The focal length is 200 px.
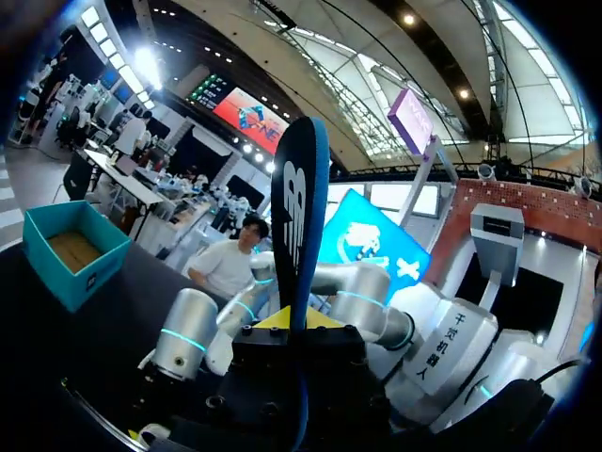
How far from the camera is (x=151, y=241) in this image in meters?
2.060

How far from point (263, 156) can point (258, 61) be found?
3425 millimetres

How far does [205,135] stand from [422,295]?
7.307 meters

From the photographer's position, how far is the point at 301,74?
4.852 m

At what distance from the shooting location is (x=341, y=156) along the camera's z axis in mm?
6292

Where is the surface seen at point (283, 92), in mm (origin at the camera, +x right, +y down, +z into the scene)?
(-536, -4717, 5621)

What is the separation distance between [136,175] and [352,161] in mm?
6097

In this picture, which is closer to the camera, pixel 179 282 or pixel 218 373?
pixel 218 373

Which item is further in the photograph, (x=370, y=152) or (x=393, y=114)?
(x=370, y=152)

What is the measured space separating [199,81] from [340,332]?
824.8 cm

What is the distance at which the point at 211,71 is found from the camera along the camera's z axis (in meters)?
4.934

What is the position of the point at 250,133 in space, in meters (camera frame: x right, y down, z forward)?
(-1.634, -3.275, 5.992)

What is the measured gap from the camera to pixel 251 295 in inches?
24.05

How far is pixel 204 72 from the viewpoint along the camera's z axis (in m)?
4.954

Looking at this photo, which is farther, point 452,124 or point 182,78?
point 182,78

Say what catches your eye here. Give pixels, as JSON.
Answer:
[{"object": "insole", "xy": [298, 217]}]

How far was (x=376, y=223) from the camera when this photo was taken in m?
1.461

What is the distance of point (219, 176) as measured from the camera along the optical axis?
20.372ft
